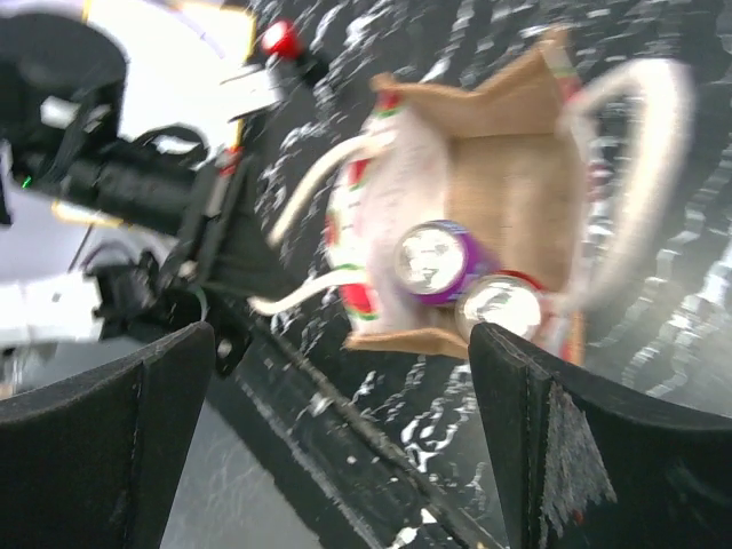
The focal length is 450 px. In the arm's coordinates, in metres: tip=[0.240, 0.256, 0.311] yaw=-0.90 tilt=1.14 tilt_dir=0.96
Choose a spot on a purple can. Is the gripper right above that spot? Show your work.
Purple can: at (432, 261)
Where the gripper would land: (521, 347)
Error right in the picture ≈ -0.037 m
Error up in the picture ≈ 0.060 m
Picture right, in the arm's axes = (cos(yaw), sin(yaw)) = (cos(-0.90), sin(-0.90)) = (0.622, -0.783)
Picture up, in the arm's axes = (-sin(yaw), cos(yaw)) = (0.783, 0.622)
Move = error right × picture right + error up × picture up = -0.037 × (0.622, -0.783) + 0.060 × (0.783, 0.622) = (0.024, 0.066) m
Goal = tip + move = (0.240, 0.256) + (0.024, 0.066) = (0.264, 0.322) m
Length of the move = √(0.024² + 0.066²) = 0.070 m
Lined up (within 0.02 m)? 0.070 ≥ 0.02, so no
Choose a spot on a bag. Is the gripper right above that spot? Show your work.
Bag: at (503, 183)
Where the gripper would land: (521, 347)
Error right in the picture ≈ -0.005 m
Error up in the picture ≈ 0.152 m
Picture right, in the arm's axes = (cos(yaw), sin(yaw)) = (cos(-0.90), sin(-0.90)) = (0.622, -0.783)
Picture up, in the arm's axes = (-sin(yaw), cos(yaw)) = (0.783, 0.622)
Move = error right × picture right + error up × picture up = -0.005 × (0.622, -0.783) + 0.152 × (0.783, 0.622) = (0.116, 0.098) m
Goal = tip + move = (0.240, 0.256) + (0.116, 0.098) = (0.356, 0.354) m
Length of the move = √(0.116² + 0.098²) = 0.152 m
Lined up (within 0.02 m)? 0.152 ≥ 0.02, so no
